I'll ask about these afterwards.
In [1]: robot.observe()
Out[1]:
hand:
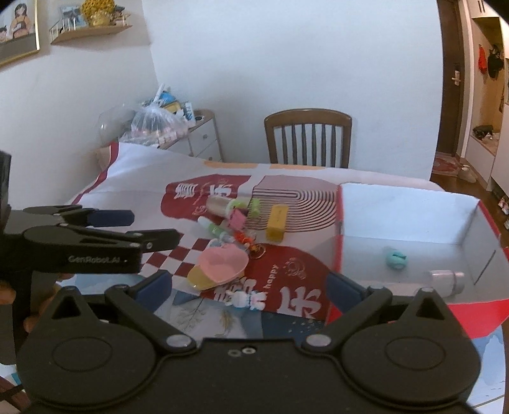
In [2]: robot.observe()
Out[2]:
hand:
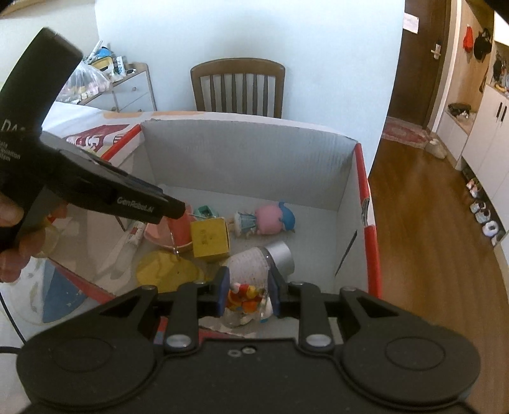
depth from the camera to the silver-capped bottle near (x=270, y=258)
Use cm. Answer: It's roughly 21.2 centimeters from the lens.
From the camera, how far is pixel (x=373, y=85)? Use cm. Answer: 87.6 centimeters from the camera.
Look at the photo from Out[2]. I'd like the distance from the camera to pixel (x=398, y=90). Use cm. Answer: Maybe 192.4 centimeters.
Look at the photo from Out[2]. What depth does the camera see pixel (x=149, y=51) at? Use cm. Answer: Somewhere near 97.6 centimeters.
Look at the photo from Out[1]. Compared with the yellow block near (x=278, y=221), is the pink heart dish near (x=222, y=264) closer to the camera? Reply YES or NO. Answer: YES
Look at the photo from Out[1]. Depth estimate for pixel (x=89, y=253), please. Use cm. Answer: Depth: 12.0 centimeters.
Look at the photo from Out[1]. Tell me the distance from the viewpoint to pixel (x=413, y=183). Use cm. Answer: I'd estimate 50.6 centimeters.
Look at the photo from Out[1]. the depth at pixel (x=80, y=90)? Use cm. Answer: It's 74.8 centimeters away.
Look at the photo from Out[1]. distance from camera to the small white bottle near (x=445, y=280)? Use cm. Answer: I'd estimate 24.3 centimeters.
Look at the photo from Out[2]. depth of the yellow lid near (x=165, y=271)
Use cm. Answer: The camera is 22.9 centimeters from the yellow lid near (x=165, y=271).
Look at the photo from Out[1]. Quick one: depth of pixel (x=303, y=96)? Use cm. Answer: It's roughly 107.8 centimeters from the lens.
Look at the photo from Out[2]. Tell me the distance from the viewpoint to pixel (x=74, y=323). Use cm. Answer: The camera is 5.3 centimeters from pixel (x=74, y=323).
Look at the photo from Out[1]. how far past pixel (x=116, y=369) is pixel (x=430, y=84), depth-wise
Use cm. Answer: Pixel (x=430, y=84) sits 74.1 centimeters further back.
